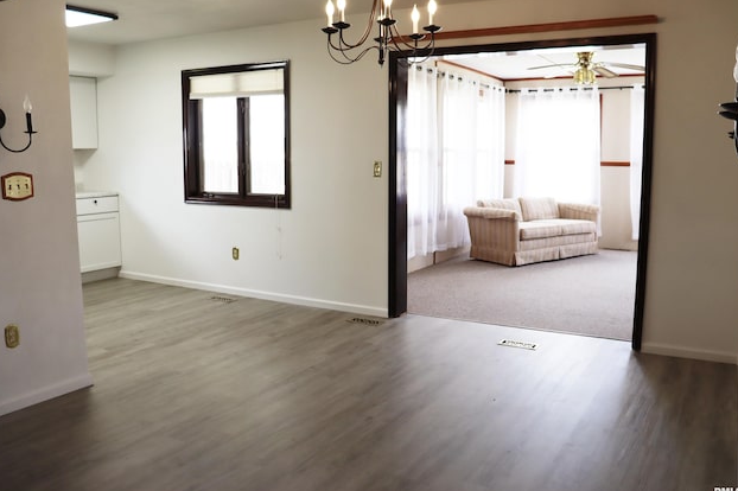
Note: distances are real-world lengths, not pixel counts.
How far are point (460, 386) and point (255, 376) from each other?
1204mm

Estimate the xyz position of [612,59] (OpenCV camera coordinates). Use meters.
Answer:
(2.90, -2.21, 7.76)

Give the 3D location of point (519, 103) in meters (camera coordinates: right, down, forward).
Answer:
(2.19, -2.07, 9.53)

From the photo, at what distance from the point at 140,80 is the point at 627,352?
5.05m

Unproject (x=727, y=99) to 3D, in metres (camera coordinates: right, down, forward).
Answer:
(2.18, -0.89, 3.97)

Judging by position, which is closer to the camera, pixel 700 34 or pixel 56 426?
pixel 56 426

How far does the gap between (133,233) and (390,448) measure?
4.69 m

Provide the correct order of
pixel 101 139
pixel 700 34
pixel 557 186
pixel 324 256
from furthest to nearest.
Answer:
pixel 557 186 > pixel 101 139 > pixel 324 256 > pixel 700 34

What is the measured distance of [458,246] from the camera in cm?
835

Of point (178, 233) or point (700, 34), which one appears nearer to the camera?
point (700, 34)

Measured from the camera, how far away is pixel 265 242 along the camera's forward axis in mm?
5861

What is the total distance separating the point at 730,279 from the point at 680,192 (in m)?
0.62

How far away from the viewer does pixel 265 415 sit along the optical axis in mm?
3289

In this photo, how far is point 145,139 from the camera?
650 cm

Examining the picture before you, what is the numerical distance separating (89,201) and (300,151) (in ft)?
7.84

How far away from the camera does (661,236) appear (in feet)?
13.9

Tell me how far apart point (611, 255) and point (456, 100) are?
290 centimetres

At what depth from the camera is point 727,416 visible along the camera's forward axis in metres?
3.25

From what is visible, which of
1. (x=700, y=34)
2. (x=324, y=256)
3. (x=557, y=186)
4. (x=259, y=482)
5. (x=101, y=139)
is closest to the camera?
(x=259, y=482)

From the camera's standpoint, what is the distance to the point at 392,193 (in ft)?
16.8

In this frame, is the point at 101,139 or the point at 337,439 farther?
the point at 101,139

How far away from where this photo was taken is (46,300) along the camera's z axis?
11.6 feet

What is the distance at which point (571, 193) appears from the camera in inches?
363
